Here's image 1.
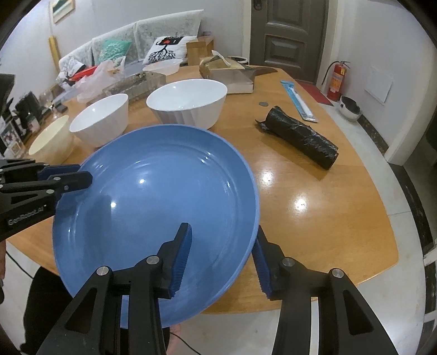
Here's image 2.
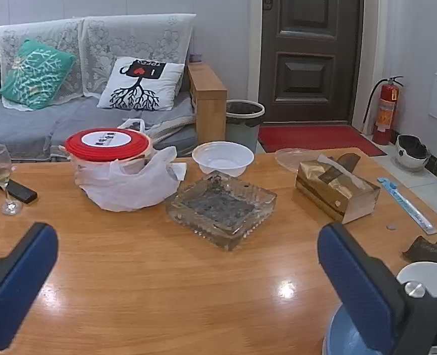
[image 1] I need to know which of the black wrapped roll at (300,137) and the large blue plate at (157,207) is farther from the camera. The more distant is the black wrapped roll.
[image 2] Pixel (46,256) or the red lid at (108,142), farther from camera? I'd go with the red lid at (108,142).
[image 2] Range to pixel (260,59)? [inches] Pixel (260,59) sits about 79.9 inches away.
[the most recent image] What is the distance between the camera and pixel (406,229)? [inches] Around 20.9 inches.
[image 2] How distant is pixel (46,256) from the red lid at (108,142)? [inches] 19.7 inches or so.
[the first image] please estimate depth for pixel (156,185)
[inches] I'd estimate 6.6 inches.
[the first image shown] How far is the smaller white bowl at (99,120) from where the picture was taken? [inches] I'd estimate 7.7 inches.
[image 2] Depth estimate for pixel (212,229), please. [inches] Close to 19.3 inches.
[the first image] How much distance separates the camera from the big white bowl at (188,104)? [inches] That's 11.0 inches.
